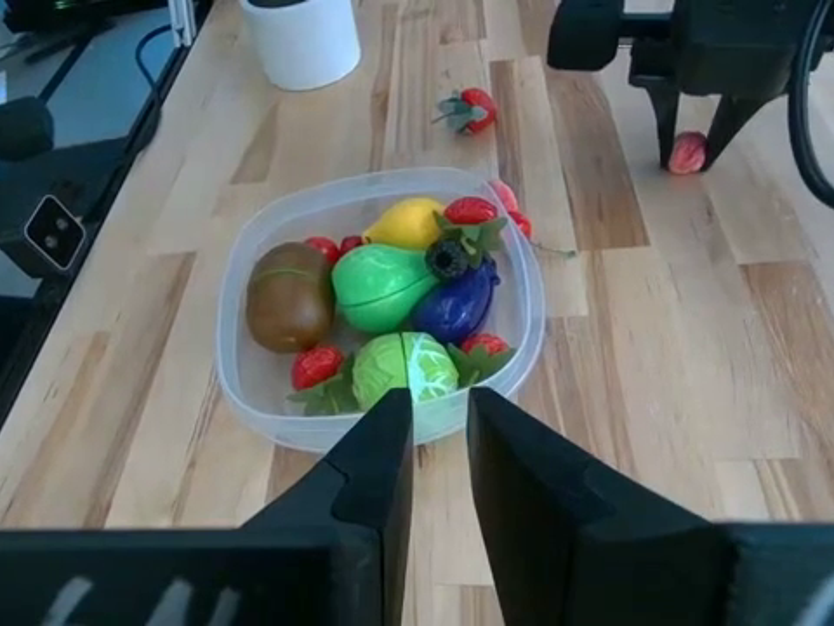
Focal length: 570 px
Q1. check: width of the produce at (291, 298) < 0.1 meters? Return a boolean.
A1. true

